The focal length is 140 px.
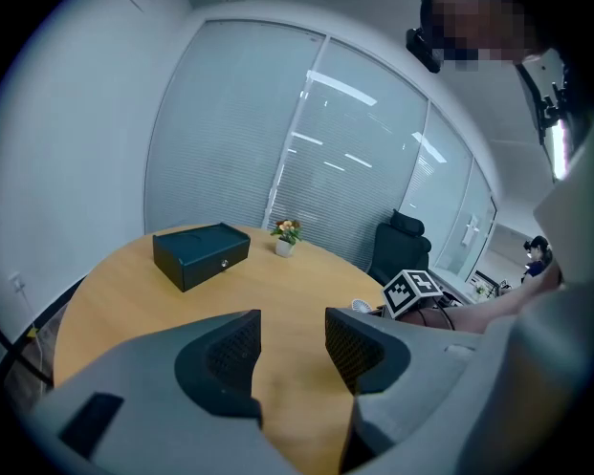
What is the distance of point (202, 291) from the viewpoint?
0.919ft

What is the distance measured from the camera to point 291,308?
1.097 ft

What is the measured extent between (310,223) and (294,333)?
35.45 inches

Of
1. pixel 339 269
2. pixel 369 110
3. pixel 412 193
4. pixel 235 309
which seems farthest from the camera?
pixel 412 193

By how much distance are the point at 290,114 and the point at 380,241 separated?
1.159 metres

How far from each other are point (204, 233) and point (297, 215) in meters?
0.760

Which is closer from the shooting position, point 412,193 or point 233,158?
point 233,158

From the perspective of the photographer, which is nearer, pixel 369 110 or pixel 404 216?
pixel 369 110

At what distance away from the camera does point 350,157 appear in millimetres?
959

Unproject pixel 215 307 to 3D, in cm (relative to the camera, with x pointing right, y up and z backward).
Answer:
(-16.9, -14.6, -26.1)

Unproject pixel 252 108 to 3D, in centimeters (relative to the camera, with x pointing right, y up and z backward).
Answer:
(-30.4, 88.0, -75.9)

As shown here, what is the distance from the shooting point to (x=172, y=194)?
886mm

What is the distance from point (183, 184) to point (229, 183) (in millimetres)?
375

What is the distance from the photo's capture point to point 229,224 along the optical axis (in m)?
1.031

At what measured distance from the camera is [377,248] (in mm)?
1069

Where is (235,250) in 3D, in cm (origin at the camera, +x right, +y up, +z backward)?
(-17.8, -3.9, -40.0)

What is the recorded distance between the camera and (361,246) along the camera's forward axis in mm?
1241

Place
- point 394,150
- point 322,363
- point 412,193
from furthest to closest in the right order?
point 412,193 → point 394,150 → point 322,363

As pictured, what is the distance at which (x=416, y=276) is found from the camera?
21.9 centimetres

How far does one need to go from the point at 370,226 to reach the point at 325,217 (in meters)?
0.430

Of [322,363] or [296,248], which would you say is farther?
[296,248]

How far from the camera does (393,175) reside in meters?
1.041

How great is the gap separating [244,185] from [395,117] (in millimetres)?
1368
